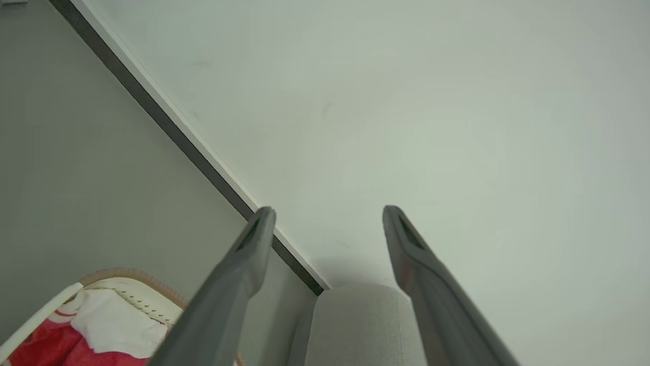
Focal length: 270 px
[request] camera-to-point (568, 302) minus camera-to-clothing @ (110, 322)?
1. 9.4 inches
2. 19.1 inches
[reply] 2.
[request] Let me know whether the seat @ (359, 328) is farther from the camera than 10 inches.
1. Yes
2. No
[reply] 1.
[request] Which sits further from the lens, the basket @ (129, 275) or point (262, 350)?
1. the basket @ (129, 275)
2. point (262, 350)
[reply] 2.
